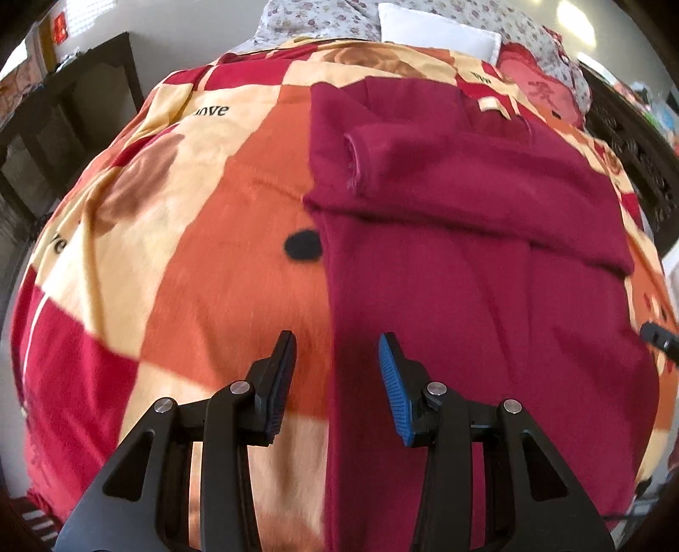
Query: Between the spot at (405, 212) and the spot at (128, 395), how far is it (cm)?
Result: 22.5 cm
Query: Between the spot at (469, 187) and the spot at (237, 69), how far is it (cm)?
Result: 33.3 cm
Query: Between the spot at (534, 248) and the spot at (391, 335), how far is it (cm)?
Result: 16.9 cm
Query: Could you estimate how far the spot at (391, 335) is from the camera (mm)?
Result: 113 mm
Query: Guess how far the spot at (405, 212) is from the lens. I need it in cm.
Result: 17.0 cm
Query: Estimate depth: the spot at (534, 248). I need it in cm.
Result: 17.8 cm
